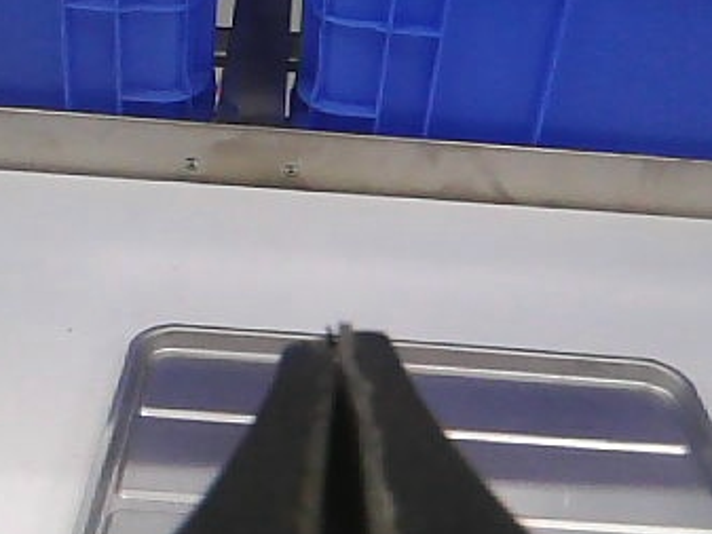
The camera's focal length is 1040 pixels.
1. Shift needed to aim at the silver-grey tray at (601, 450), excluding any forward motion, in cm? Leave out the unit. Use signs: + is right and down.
10.5, 18.8
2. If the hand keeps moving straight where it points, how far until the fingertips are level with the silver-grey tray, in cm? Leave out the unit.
24.1
